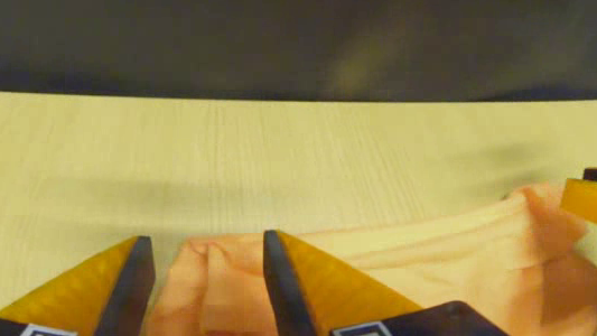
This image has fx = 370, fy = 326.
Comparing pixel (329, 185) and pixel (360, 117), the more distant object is pixel (360, 117).
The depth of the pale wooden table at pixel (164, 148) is 249 mm.
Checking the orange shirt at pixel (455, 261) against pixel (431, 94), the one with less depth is the orange shirt at pixel (455, 261).
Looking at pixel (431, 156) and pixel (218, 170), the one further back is pixel (431, 156).
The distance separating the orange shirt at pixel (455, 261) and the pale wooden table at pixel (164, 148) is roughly 235 mm.
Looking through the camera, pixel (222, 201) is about 237 mm away.
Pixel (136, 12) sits 219 mm from the camera.
